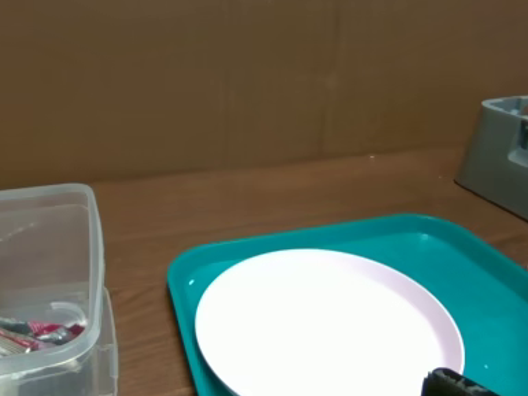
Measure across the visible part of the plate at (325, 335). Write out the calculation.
Real size ≈ 18.2 cm
Opposite edges: (198, 343), (462, 343)
Size in pixels = 462 − 198 = 264 px
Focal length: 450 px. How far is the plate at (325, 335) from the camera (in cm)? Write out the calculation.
Distance = focal length × real size / size in pixels = 450 × 18.2 / 264 = 31.0 cm
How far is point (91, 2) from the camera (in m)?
0.498
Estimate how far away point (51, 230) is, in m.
0.347
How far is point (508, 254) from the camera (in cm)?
43.7
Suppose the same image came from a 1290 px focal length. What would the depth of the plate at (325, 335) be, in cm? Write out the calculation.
Distance = focal length × real size / size in pixels = 1290 × 18.2 / 264 = 88.9 cm
